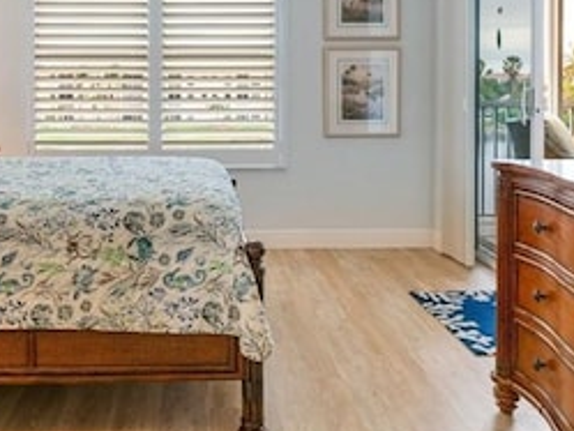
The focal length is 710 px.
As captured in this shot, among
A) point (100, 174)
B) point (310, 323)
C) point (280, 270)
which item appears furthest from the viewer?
point (280, 270)

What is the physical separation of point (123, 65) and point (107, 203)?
267 cm

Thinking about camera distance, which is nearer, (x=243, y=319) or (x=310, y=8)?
(x=243, y=319)

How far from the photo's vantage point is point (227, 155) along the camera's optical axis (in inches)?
196

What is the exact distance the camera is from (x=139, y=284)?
7.90 feet

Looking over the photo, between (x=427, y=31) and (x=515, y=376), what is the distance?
2991 mm

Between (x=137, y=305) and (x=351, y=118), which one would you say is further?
(x=351, y=118)

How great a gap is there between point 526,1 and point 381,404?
2.47 metres

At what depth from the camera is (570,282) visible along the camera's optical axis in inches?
87.8

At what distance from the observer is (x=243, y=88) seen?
4.95 m

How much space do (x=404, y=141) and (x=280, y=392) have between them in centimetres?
271

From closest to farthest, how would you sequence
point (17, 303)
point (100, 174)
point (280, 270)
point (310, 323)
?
1. point (17, 303)
2. point (100, 174)
3. point (310, 323)
4. point (280, 270)

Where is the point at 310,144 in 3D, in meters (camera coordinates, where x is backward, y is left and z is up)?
(-5.08, -0.15, 0.52)

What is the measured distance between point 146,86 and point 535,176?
10.3 ft

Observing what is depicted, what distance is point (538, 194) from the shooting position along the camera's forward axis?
243 centimetres

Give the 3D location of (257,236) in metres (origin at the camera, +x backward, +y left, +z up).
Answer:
(-5.11, 0.23, -0.13)

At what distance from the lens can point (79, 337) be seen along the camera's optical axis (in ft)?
7.99

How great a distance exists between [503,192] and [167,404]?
4.80 ft

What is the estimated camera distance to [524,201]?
2537 millimetres

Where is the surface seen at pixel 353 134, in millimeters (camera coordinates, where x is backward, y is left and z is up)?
(-5088, -460, 586)

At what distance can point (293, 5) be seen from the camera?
4.89 m

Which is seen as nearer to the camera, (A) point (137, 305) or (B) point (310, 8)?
(A) point (137, 305)

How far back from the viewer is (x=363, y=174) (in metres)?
5.16
